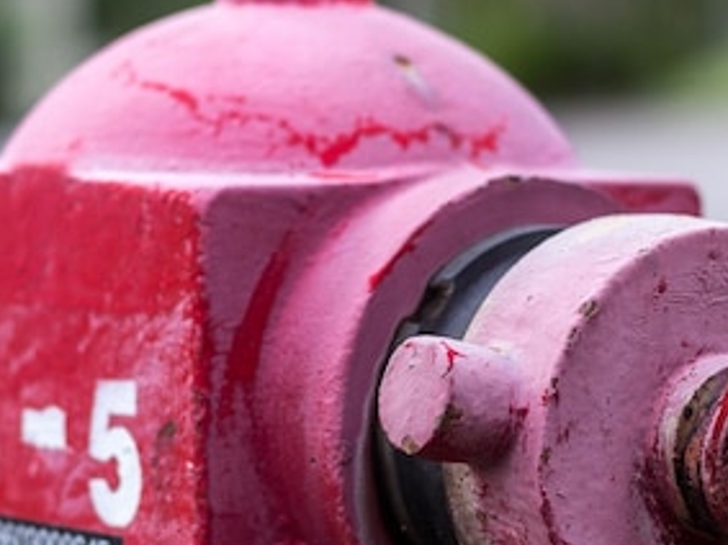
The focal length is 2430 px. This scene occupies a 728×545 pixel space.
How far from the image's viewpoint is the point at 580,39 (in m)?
25.0

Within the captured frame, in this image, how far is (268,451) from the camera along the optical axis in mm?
1392

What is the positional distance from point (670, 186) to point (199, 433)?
384 millimetres

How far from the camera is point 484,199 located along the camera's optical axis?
1399 millimetres

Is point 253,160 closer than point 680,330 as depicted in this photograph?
No

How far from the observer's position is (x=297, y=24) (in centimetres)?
158

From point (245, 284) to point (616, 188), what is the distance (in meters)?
0.26

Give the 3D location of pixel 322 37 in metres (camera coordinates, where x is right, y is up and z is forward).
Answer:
(-0.03, 0.15, 1.56)

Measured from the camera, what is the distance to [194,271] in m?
1.38

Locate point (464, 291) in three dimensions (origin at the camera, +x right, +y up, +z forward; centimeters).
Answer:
(6, -1, 136)

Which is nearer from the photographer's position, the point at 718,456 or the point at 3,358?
the point at 718,456

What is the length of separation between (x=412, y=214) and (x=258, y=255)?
0.09 metres

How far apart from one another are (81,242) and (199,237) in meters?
0.12

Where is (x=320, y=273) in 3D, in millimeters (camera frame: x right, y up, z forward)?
(-25, -1, 1393)

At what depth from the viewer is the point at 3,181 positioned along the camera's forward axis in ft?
5.09

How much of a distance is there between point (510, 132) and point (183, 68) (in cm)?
21

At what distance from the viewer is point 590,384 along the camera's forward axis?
1.22m

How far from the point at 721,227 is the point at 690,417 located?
108mm

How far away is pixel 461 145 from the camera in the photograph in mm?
1537

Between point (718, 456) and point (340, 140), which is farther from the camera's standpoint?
point (340, 140)

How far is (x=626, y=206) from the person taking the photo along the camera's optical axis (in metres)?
1.51
